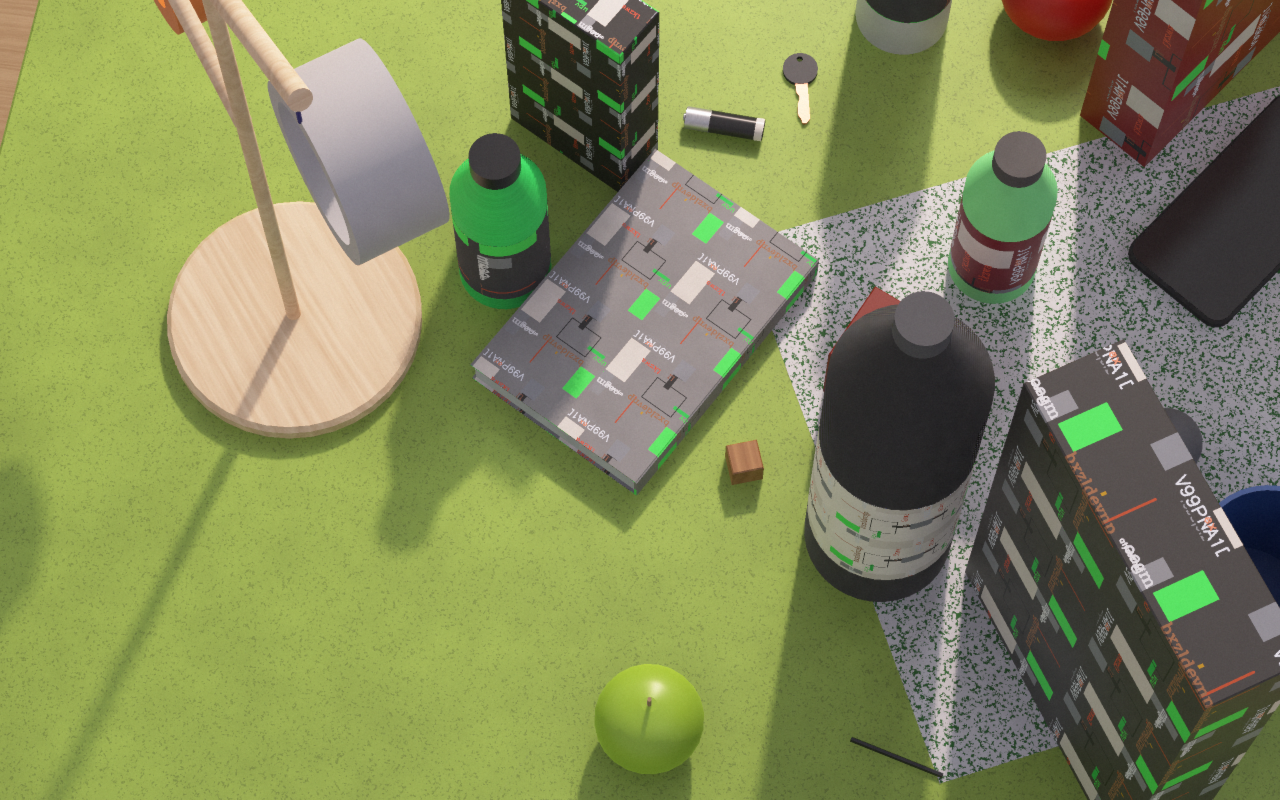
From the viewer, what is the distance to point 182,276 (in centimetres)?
180.3

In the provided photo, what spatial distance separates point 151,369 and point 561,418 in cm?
25.6

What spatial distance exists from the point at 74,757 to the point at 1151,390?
66.1 centimetres

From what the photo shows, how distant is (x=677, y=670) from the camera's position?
1.720 meters

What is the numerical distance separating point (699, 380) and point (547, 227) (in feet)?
0.425

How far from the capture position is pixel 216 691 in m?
1.715

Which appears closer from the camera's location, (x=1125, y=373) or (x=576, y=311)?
(x=1125, y=373)

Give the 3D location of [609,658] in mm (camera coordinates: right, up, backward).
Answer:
(-18, -152, -1723)

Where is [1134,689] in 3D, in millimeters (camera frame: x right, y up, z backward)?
(255, -149, -1512)

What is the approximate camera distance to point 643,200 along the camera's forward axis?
1814mm

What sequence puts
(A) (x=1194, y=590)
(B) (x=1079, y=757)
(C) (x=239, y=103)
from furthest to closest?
1. (B) (x=1079, y=757)
2. (C) (x=239, y=103)
3. (A) (x=1194, y=590)

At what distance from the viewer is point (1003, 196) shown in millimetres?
1702

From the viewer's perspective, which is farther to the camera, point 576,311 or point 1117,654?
point 576,311

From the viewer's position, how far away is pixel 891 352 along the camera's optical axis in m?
1.488

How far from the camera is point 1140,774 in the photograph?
5.134 ft

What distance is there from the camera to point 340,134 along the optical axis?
1366 millimetres

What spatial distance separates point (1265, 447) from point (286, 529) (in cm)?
59.2
